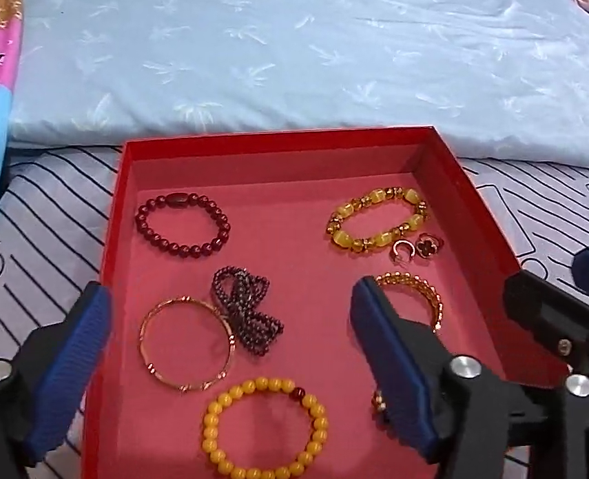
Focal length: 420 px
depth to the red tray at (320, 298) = 26.9 centimeters
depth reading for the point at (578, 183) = 36.7 centimeters
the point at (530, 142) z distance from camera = 35.4 centimeters
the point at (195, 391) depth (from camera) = 22.0 centimeters
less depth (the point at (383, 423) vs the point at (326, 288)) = The point at (383, 423)
